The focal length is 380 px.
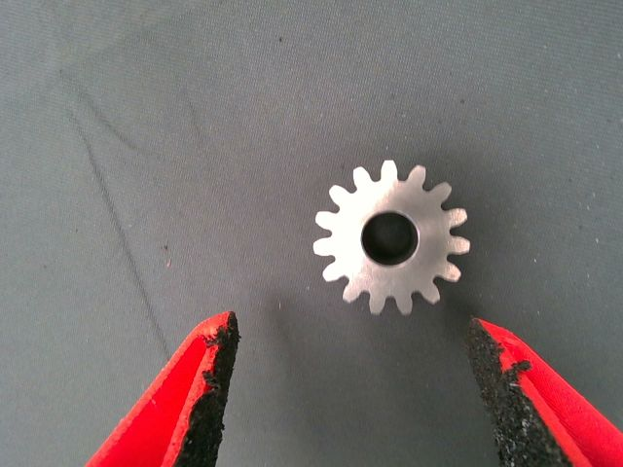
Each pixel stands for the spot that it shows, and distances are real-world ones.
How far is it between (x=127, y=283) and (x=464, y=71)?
0.135 metres

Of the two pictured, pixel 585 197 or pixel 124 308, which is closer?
pixel 585 197

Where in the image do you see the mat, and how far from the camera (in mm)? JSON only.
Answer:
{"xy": [146, 146], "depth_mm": 132}

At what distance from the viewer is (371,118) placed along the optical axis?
0.120 meters

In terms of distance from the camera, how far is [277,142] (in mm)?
125

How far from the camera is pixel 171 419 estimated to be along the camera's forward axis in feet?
0.209

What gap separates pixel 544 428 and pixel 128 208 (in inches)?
5.30

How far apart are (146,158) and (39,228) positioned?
0.169 ft

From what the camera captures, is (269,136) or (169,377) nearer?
(169,377)

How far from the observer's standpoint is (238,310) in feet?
0.431

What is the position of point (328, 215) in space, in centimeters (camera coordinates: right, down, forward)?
(0.3, -0.7, 12.1)

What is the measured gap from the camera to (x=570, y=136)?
113 millimetres

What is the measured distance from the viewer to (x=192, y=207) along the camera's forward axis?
0.131 m

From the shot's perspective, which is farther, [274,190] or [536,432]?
[274,190]

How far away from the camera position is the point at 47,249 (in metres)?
0.141

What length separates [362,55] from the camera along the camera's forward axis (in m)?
0.119

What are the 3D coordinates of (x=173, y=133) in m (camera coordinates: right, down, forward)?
(-0.050, -0.036, 0.130)

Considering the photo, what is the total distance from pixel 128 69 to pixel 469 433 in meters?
0.170
